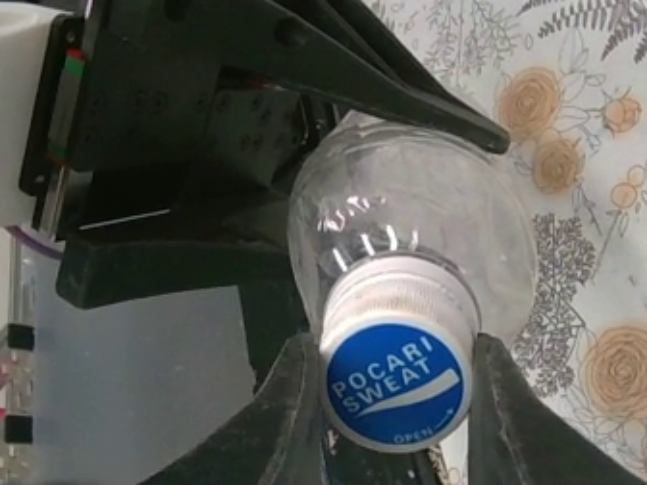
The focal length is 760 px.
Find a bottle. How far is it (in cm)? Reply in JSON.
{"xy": [409, 226], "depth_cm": 18.0}
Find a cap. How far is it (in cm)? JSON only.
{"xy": [401, 318], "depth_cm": 13.3}
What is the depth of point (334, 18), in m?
0.239
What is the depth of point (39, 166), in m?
0.201
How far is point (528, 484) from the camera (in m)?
0.078
